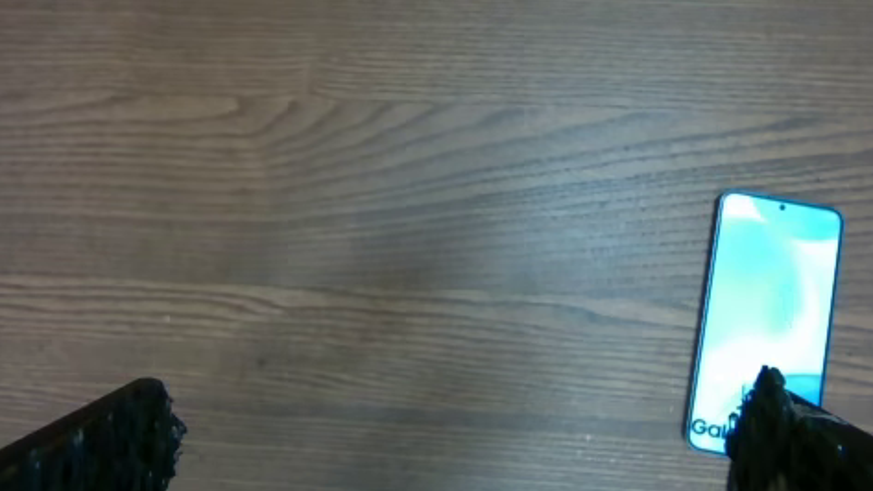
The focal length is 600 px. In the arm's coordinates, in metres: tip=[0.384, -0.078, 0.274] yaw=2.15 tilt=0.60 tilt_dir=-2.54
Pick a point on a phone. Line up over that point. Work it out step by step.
Phone: pixel (779, 237)
Where the gripper would land: (471, 322)
Error right in the picture ~ 0.187 m
Error up in the picture ~ 0.054 m
Picture right, in the arm's axes = (cos(yaw), sin(yaw)) = (cos(2.15), sin(2.15)) = (-0.547, 0.837)
Picture up, in the arm's axes = (-sin(yaw), cos(yaw)) = (-0.837, -0.547)
Move = error right * picture right + error up * picture up = 0.187 * (-0.547, 0.837) + 0.054 * (-0.837, -0.547) = (-0.147, 0.127) m
Target = tip + move = (0.384, -0.078) + (-0.147, 0.127) = (0.237, 0.049) m
Length of the move = sqrt((-0.147)**2 + 0.127**2) = 0.194 m
Lined up to begin with (within 0.02 m)? 0.194 >= 0.02, so no
